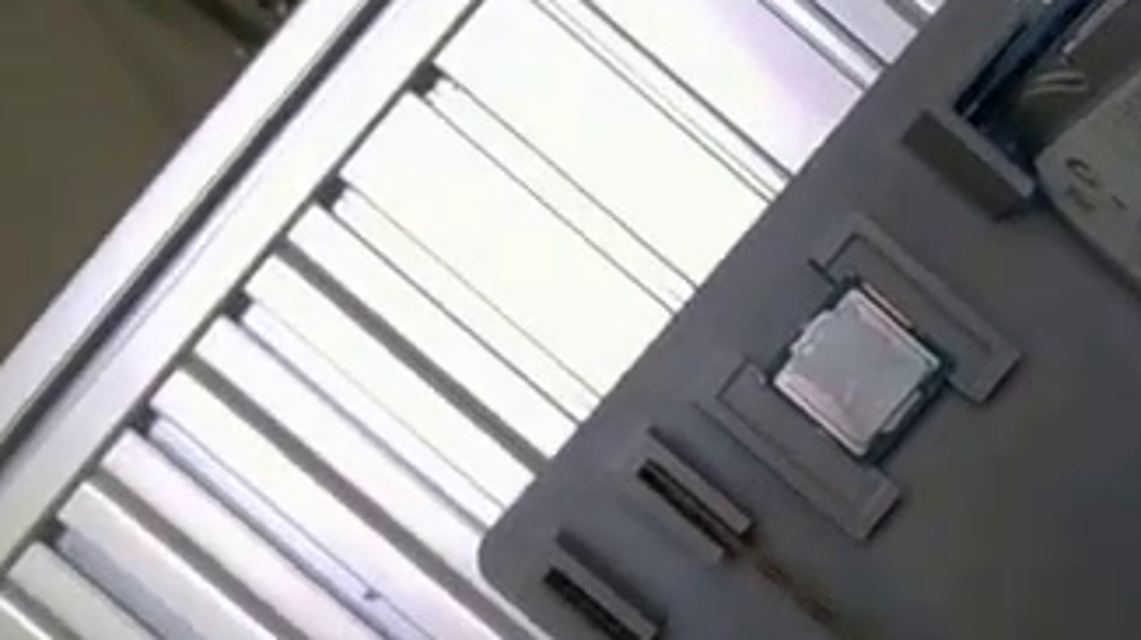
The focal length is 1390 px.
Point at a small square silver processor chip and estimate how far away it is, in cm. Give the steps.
Location: (859, 375)
Edge pixels: (807, 325), (909, 421)
Apparent span = sqrt((909 - 807)**2 + (421 - 325)**2) = 140 px
Physical span ~ 3.6 cm
Depth = focal length * physical span / apparent span = 1390 * 3.6 / 140 = 35.7 cm
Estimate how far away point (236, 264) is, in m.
0.37
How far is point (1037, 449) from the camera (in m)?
0.37
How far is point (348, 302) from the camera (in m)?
0.37
